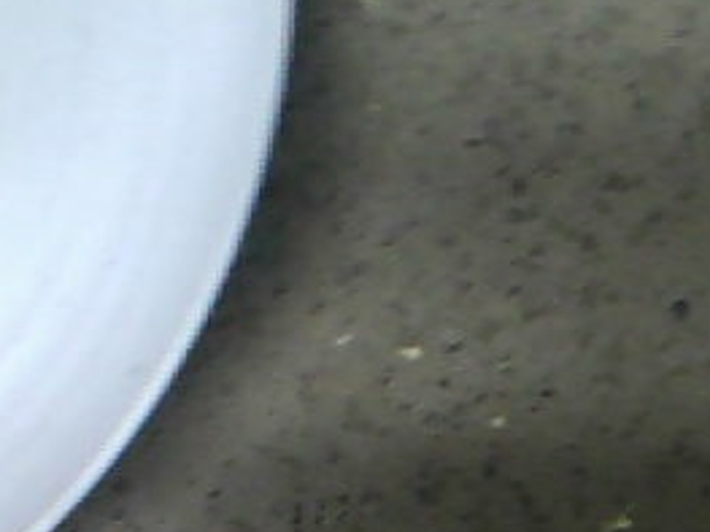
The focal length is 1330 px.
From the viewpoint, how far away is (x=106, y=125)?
0.764ft

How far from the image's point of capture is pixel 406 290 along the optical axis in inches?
9.19

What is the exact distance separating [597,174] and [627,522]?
59 mm

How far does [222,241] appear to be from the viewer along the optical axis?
0.671 feet

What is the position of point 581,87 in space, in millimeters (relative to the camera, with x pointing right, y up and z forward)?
(38, 30, 239)

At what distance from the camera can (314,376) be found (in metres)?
0.231

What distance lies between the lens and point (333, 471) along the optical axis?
0.749 ft

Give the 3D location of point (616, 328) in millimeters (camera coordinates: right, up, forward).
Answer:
(43, -11, 232)

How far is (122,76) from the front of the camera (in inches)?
9.17

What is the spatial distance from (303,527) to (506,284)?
0.177 feet

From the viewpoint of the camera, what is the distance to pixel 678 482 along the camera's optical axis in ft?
0.746

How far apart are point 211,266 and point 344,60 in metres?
0.055

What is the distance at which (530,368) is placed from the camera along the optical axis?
23.1 cm

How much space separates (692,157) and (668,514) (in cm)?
6.0

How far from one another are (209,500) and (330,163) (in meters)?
0.063

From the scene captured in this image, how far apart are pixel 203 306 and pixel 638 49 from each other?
3.54 inches

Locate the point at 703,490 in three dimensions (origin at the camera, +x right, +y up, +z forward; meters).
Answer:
(0.056, -0.037, 0.227)

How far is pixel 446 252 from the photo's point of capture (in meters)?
0.234
